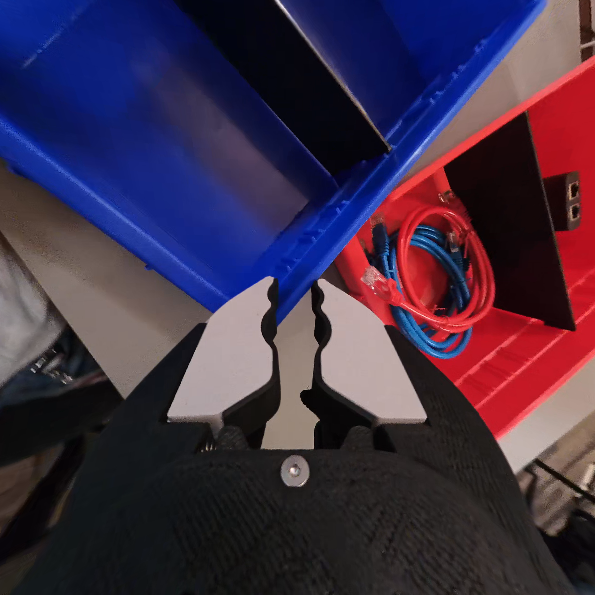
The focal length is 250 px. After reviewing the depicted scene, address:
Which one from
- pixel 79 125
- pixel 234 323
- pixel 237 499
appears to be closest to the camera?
pixel 237 499

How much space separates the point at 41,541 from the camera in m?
0.224

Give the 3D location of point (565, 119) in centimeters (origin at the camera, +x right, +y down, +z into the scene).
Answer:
(26.2, -17.4, 24.4)

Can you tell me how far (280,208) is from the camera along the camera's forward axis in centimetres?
20.2

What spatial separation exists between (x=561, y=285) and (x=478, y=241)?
0.244 feet

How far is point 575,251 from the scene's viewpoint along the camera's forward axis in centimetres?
28.7

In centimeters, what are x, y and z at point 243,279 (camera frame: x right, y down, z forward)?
(-4.3, -1.4, 20.0)

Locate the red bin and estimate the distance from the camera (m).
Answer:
(515,371), 0.230 m

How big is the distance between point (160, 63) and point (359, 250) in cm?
17.8

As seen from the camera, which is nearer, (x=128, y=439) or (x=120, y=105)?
(x=128, y=439)

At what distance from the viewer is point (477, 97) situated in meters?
0.253

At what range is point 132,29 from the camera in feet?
0.498

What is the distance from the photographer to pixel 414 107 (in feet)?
0.604

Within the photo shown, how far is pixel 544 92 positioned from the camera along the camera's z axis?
0.519 feet

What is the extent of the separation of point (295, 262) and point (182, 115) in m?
0.129

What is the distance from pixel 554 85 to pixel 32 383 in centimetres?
52.8

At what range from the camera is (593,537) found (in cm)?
115.1

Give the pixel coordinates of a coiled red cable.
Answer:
(482, 289)

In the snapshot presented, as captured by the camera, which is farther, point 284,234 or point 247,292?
point 284,234
